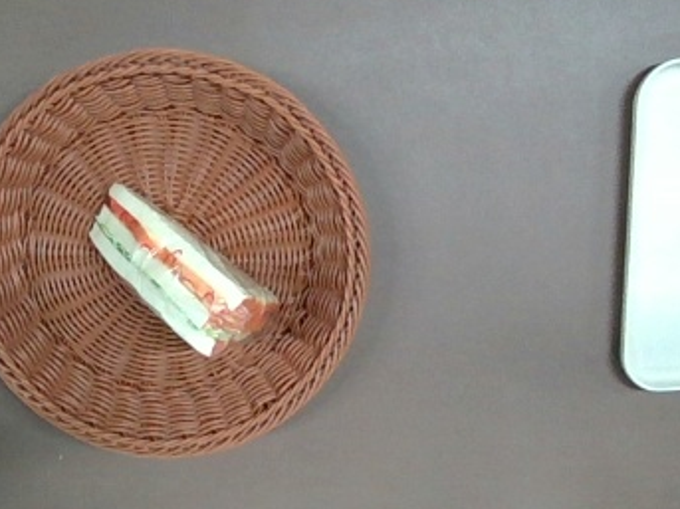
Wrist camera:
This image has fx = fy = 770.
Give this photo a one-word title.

Sandwich

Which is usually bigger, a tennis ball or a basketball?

A basketball is bigger than a tennis ball.

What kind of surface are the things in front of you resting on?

A plain grey-brown surface

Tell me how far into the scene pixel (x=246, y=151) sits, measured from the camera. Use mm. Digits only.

580

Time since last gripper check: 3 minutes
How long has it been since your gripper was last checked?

It has been 3 minutes since my gripper was last checked.

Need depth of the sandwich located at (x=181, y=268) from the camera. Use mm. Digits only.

519

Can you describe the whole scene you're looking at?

A wrapped sandwich with white bread and a red and green filling lies in a round, reddish-brown wicker basket. The basket is on a plain grey-brown surface, and part of a pale, tray-like object with rounded corners shows at the right edge.

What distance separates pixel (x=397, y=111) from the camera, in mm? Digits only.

610

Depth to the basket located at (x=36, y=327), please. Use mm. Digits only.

559

